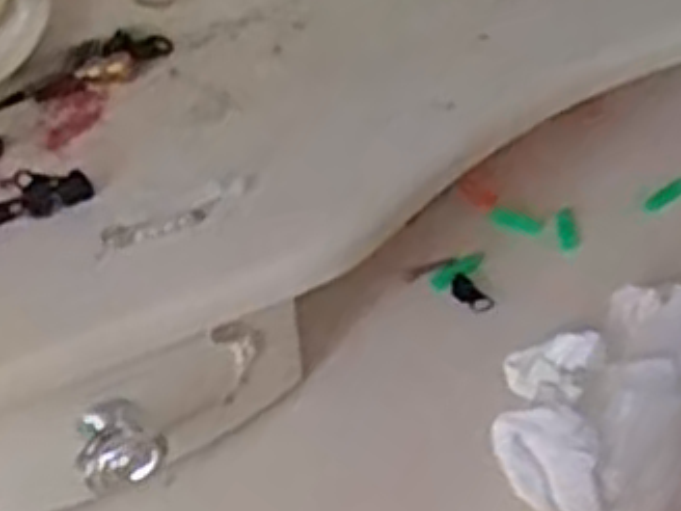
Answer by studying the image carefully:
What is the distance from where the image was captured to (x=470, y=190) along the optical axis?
24.90 inches

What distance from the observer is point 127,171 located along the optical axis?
519 millimetres

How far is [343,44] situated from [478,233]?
10.9cm

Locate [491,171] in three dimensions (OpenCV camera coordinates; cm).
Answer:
(7.1, -3.9, 63.1)

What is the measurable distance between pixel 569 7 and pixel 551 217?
9.8cm

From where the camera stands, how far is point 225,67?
22.25 inches

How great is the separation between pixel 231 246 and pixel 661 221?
24.2cm

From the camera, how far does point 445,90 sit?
553 mm

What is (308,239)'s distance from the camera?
504mm

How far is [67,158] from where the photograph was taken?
0.524m

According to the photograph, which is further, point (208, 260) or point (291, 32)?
point (291, 32)

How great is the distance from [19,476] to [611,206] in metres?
0.302

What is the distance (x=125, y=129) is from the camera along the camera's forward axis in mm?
535

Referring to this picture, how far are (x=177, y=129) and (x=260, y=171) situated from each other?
1.68 inches

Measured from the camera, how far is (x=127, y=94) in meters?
0.554

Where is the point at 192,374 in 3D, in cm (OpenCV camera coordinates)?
(-5.6, 4.5, 51.4)

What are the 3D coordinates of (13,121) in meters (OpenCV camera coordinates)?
(-0.129, -0.052, 0.550)

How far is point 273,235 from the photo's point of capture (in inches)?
19.75

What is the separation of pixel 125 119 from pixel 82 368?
0.354 ft
